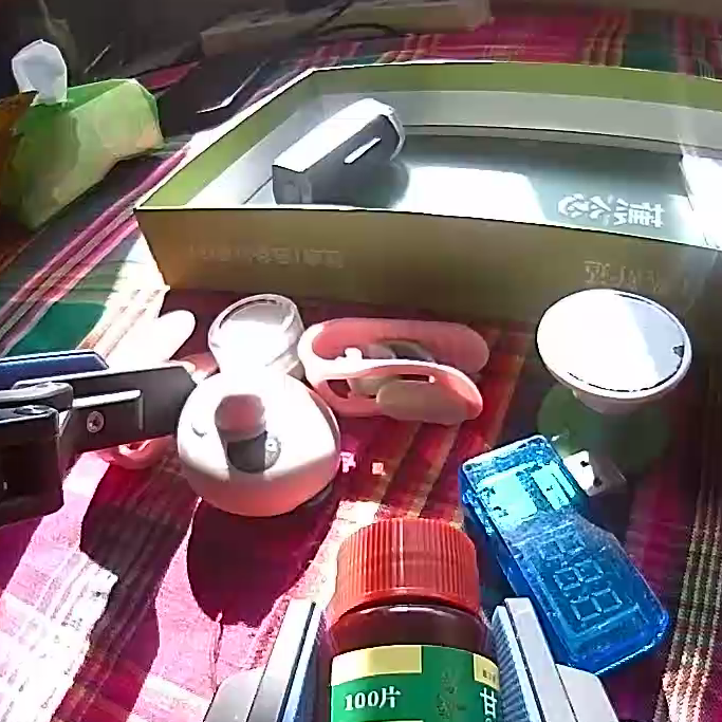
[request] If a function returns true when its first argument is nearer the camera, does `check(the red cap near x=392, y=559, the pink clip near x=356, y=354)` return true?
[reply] yes
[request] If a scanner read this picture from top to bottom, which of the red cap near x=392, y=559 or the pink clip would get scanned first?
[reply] the pink clip
